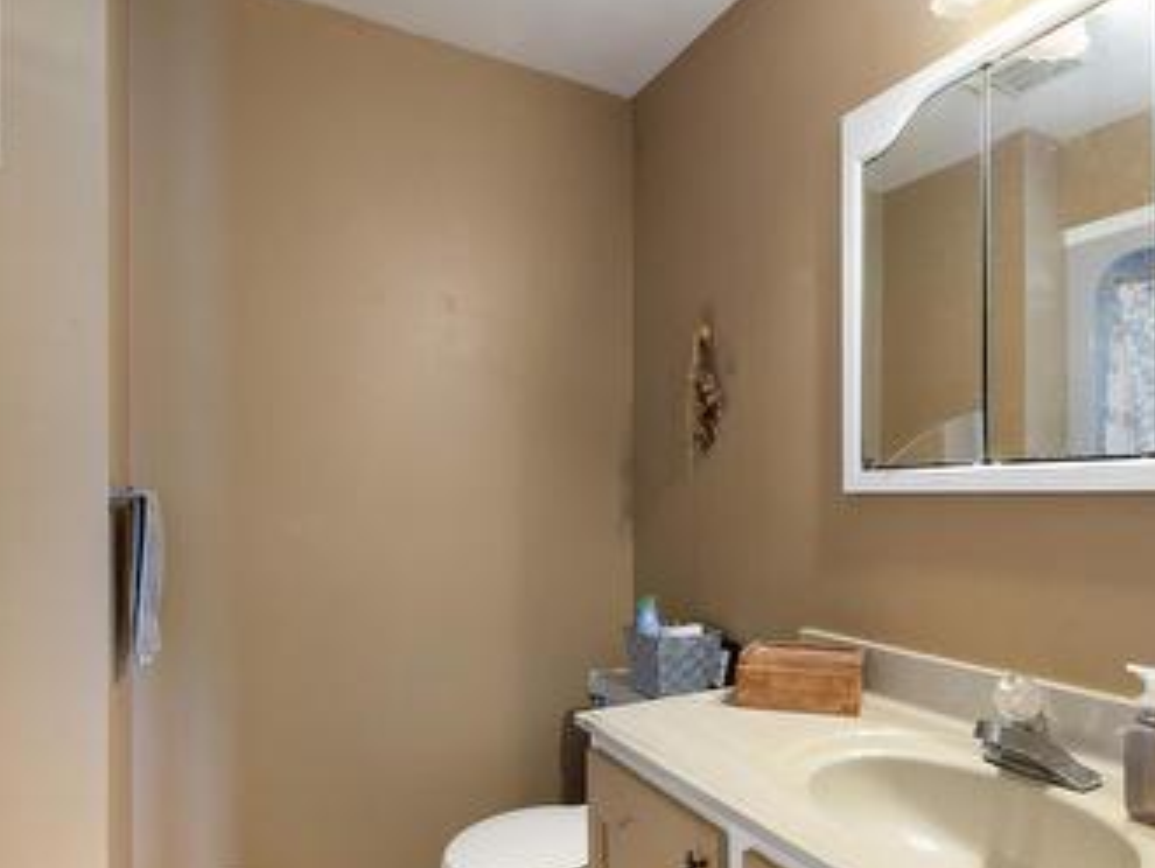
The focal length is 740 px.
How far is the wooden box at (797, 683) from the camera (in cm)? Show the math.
Endpoints: (735, 671), (864, 681)
Actual size: about 24.0 cm
Size in the image = sqrt((864 - 735)^2 + (681 - 671)^2) = 129 px
Depth = focal length * actual size / size in the image = 740 * 24.0 / 129 = 137.7 cm
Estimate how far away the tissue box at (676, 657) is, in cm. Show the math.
Endpoints: (627, 660), (728, 660)
Actual size: about 23.6 cm
Size in the image = 728 - 627 = 101 px
Depth = focal length * actual size / size in the image = 740 * 23.6 / 101 = 172.9 cm
